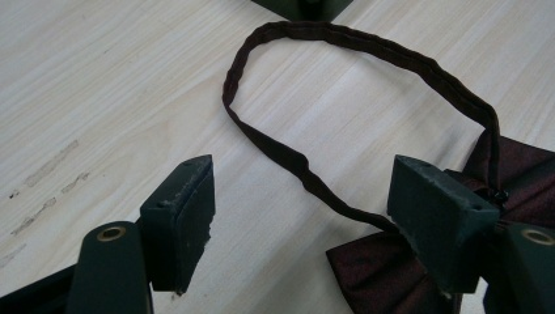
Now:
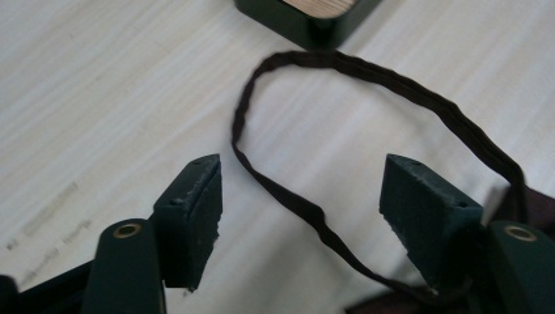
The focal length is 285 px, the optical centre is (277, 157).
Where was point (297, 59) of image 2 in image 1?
[288, 30]
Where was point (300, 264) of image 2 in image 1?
[285, 212]
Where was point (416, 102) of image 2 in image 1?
[401, 67]
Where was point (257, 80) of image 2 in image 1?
[251, 51]
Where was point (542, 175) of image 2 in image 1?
[522, 131]
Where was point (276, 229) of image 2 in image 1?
[264, 180]
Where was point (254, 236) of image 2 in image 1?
[242, 186]
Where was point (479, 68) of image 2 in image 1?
[462, 38]
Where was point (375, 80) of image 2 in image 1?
[361, 49]
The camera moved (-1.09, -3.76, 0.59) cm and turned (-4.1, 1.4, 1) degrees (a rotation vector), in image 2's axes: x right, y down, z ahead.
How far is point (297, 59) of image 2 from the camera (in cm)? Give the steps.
Match in image 1: (288, 30)
Lens distortion: small
Without the rotation = (288, 30) rotated by (4.1, -1.4, -1) degrees = (279, 5)
Disparity in y = 5 - 59 = -54 px
Pixels from centre = 5 - 157 = -152 px
Depth = (focal length * move down - pixels from centre * move ahead) / disparity = (285 * (-3.76) - (-152) * 0.59) / (-54) = (-1071.6 - (-89.68)) / (-54) = -981.92 / (-54) = 18.2 cm
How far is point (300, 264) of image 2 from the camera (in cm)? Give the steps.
Match in image 1: (285, 212)
Lens distortion: small
Without the rotation = (285, 212) rotated by (4.1, -1.4, -1) degrees = (279, 191)
Disparity in y = 191 - 264 = -73 px
Pixels from centre = 191 - 157 = 34 px
Depth = (focal length * move down - pixels from centre * move ahead) / disparity = (285 * (-3.76) - 34 * 0.59) / (-73) = (-1071.6 - 20.06) / (-73) = -1091.66 / (-73) = 15.0 cm
